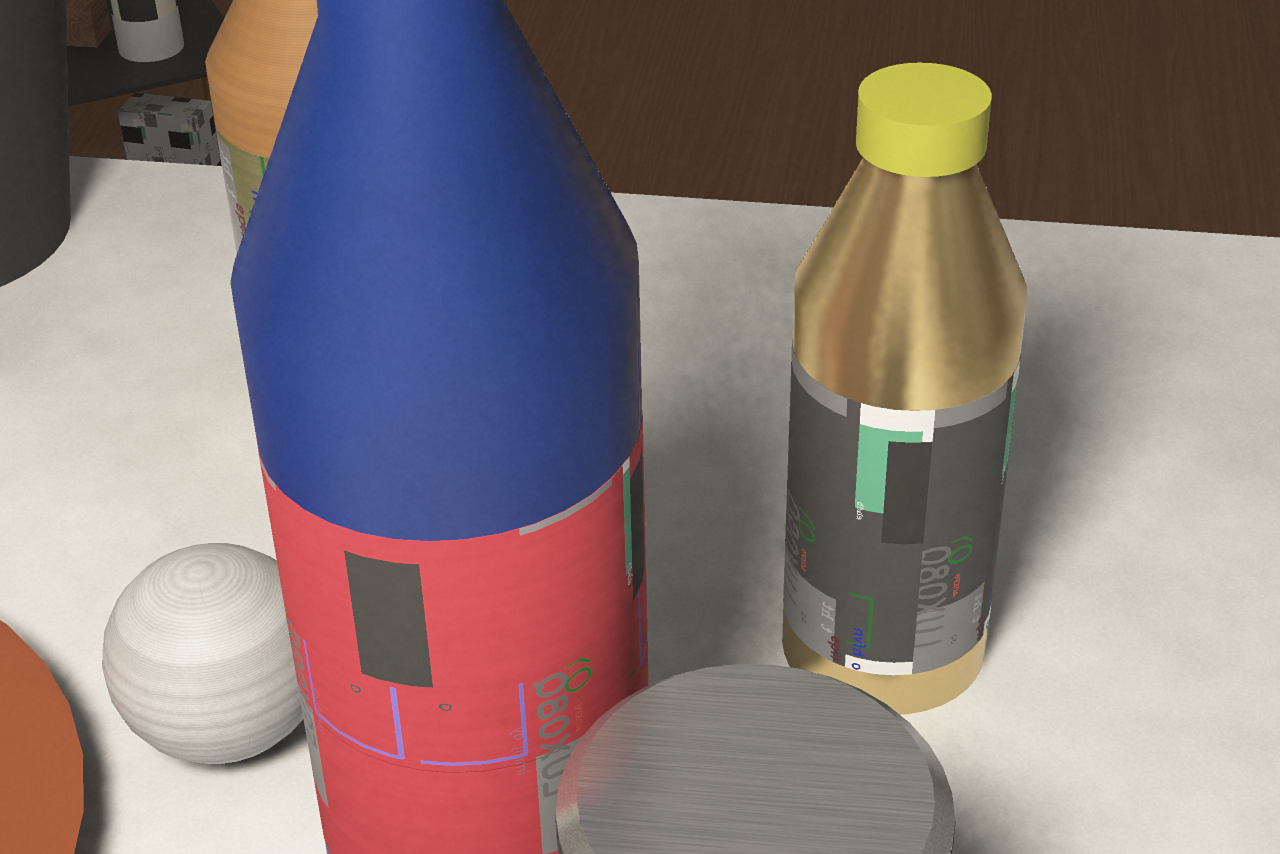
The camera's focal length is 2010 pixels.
<question>Between the spot at pixel (617, 429) and the bottle located at (902, 401), what's closest to the camera? Reply in plain English.</question>
<answer>The spot at pixel (617, 429) is closer to the camera.</answer>
<question>Which is farther out, the ball located at (204, 655) or the spot at pixel (633, 539)? Reply in plain English.</question>
<answer>Looks like the ball located at (204, 655).</answer>
<question>Which lies at the greater depth: the spot at pixel (176, 601) or the spot at pixel (1209, 58)? Reply in plain English.</question>
<answer>The farther one is the spot at pixel (1209, 58).</answer>
